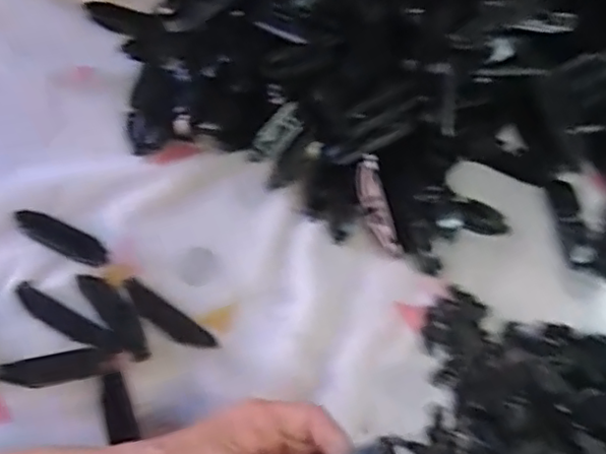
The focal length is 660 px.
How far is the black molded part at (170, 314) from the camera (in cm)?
47.7
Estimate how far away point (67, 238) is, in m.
0.49
